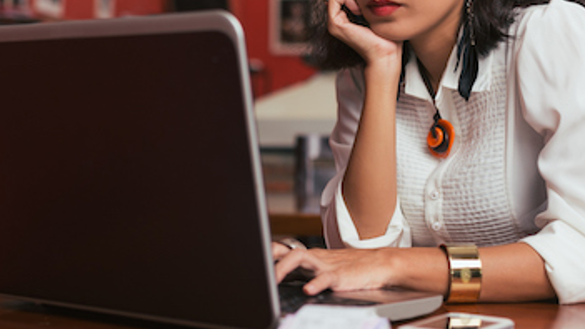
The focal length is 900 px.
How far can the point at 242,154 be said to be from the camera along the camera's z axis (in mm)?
636

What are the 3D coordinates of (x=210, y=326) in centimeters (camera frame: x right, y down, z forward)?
(-7, 13, 72)

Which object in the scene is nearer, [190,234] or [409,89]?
[190,234]

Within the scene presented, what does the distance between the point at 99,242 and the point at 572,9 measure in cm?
72

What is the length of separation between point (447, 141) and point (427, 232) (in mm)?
134

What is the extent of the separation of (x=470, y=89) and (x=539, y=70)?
0.13 m

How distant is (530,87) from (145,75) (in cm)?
62

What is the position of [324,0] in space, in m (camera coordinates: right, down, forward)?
(0.05, -0.26, 1.41)

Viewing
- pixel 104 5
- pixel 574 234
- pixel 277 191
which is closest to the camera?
pixel 574 234

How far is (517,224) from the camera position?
47.6 inches

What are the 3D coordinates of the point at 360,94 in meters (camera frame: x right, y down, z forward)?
(0.10, -0.11, 1.39)

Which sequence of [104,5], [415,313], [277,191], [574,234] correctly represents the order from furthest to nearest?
[104,5], [277,191], [574,234], [415,313]

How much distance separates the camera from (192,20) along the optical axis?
2.03ft

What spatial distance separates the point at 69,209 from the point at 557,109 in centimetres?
62

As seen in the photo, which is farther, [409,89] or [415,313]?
[409,89]

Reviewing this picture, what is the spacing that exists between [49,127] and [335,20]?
0.63 metres

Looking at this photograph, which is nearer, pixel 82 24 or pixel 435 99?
pixel 82 24

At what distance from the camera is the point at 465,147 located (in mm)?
1247

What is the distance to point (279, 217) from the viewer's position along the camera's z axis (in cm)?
187

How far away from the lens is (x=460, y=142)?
4.16 ft

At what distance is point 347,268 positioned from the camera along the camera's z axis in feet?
2.97

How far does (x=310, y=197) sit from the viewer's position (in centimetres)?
227

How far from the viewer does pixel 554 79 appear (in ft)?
3.64
